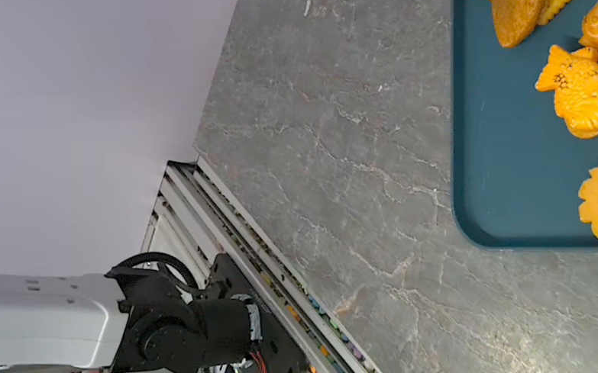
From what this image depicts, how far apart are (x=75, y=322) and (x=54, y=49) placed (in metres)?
0.346

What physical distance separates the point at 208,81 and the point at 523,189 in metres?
0.534

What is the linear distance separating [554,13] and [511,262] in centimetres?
16.1

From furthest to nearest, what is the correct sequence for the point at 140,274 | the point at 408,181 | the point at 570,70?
1. the point at 140,274
2. the point at 408,181
3. the point at 570,70

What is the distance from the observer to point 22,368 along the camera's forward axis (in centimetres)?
43.6

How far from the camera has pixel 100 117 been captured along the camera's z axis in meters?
0.717

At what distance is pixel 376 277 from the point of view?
439 millimetres

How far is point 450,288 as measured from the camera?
37.4 cm

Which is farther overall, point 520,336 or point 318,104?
point 318,104

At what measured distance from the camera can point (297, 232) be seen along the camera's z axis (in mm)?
538

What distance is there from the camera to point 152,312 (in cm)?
48.2

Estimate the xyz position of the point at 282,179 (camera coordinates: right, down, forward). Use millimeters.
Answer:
(-13, -8, 571)

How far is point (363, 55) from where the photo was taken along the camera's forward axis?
483 mm

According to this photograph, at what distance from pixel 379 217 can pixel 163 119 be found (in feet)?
1.368

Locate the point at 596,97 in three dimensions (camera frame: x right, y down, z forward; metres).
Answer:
(0.171, -0.048, 0.267)

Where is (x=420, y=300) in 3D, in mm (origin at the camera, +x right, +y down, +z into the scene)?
(98, 83, 397)

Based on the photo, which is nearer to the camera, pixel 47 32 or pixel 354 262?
pixel 354 262

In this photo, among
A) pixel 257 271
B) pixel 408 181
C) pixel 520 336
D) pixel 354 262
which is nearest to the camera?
pixel 520 336

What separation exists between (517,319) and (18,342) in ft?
1.186

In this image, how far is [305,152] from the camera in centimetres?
54.0

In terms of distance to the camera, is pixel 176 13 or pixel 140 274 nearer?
pixel 140 274

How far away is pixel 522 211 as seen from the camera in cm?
32.8

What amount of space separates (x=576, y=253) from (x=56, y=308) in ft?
1.261
